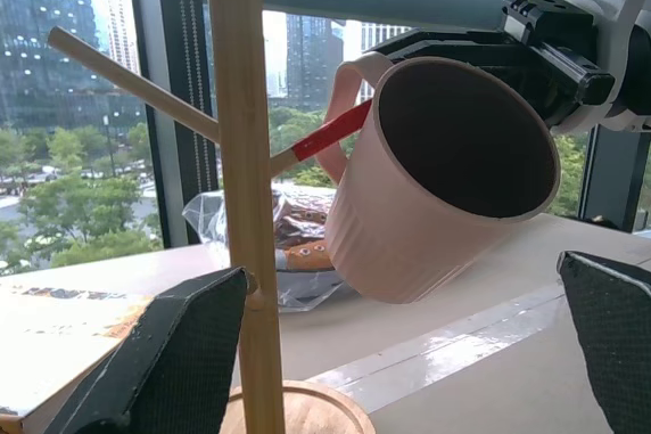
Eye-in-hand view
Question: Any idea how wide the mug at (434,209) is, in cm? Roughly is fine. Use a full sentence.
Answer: The span of the mug at (434,209) from edge to edge is 9 cm.

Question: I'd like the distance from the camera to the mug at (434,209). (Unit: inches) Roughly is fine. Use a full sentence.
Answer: Seen from the camera, the mug at (434,209) lies at a depth of 6 in.

